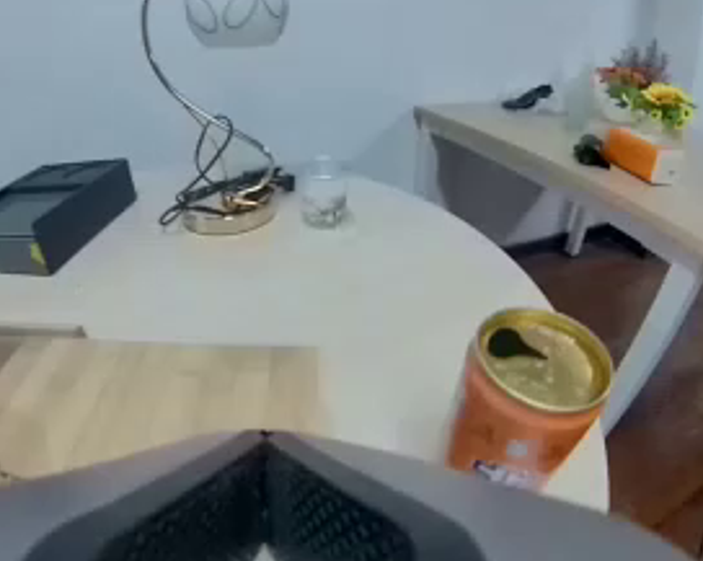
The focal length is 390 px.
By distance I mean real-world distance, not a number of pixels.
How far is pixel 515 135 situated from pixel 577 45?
0.77m

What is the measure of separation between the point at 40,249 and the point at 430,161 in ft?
3.85

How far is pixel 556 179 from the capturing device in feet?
2.50

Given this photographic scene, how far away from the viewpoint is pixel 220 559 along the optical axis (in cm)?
8.4

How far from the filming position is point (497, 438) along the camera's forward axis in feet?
0.50

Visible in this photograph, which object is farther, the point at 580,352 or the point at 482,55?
the point at 482,55

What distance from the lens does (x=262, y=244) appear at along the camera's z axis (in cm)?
47.2

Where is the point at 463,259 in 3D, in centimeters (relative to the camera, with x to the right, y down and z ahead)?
(12.7, -2.2, 44.4)

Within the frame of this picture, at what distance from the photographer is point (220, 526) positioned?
0.273ft

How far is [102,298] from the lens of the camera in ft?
1.23

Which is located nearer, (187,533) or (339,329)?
(187,533)

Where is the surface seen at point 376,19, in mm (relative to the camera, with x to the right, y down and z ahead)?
(98, -746, 1000)

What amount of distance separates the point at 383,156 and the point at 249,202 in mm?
801

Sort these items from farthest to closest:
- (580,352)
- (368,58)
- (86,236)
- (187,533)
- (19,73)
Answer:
1. (368,58)
2. (19,73)
3. (86,236)
4. (580,352)
5. (187,533)

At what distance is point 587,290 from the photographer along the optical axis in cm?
168.4

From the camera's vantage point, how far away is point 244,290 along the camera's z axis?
0.40 m

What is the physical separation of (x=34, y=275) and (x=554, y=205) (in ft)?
5.98

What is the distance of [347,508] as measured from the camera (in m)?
0.08

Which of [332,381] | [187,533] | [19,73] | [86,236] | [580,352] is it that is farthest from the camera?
[19,73]

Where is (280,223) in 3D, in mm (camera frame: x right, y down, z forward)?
(-95, -77, 518)

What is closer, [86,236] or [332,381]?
[332,381]

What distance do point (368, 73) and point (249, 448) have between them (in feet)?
3.87

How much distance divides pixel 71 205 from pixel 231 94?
68.0 cm
